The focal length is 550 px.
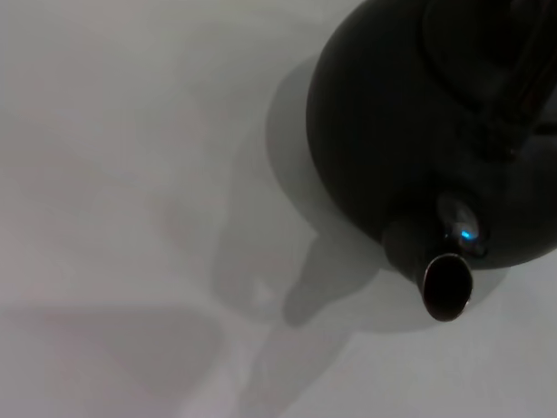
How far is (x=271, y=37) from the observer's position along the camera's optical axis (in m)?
0.293

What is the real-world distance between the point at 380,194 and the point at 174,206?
0.093m

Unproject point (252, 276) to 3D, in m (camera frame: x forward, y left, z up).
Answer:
(0.232, 0.011, -0.028)

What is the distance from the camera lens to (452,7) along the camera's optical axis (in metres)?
0.193

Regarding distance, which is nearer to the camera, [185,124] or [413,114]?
[413,114]

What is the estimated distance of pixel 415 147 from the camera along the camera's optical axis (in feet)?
0.621

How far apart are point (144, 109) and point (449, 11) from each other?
14.2cm

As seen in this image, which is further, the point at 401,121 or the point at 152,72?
the point at 152,72

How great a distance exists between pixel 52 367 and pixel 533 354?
0.633 ft

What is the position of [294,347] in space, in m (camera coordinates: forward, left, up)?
(0.221, -0.006, -0.056)

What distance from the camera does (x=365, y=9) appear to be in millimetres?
216

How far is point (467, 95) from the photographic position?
0.184m

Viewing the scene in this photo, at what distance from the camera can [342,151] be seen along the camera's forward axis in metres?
0.206

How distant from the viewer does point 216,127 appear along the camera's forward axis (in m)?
0.263

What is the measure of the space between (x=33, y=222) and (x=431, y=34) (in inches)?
6.83

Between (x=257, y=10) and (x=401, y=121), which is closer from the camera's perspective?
(x=401, y=121)

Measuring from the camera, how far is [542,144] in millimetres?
184

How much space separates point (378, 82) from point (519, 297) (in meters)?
0.118

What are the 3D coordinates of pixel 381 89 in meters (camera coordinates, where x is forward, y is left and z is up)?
(0.196, -0.036, 0.042)

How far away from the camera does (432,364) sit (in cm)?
22.6

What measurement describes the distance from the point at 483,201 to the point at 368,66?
0.062 m
